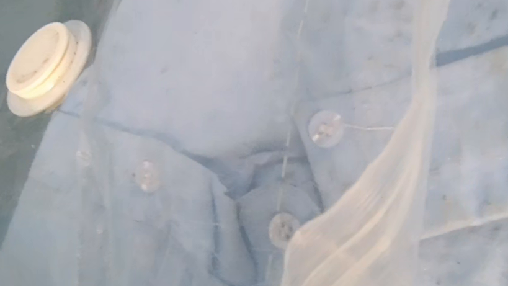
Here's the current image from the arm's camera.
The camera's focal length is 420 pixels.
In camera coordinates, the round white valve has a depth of 22.3 cm.
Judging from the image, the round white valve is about 6.0 cm long.
